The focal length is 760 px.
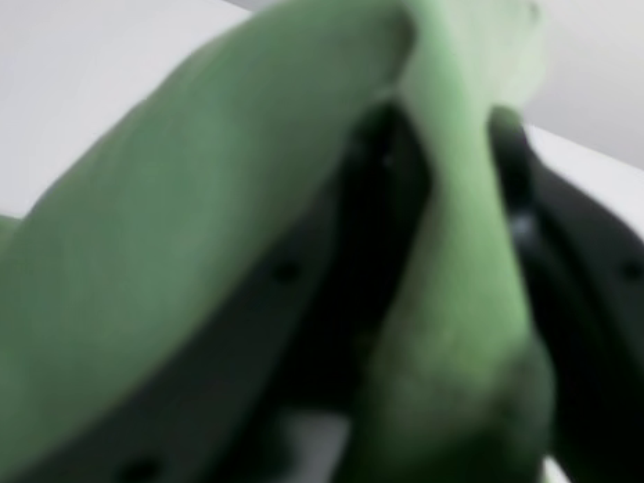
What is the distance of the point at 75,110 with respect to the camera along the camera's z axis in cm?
51.8

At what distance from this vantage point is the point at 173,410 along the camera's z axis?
0.070 meters

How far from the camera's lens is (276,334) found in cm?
7.8

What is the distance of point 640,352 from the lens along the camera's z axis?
68mm

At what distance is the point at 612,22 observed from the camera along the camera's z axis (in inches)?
22.57

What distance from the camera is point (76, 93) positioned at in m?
0.528
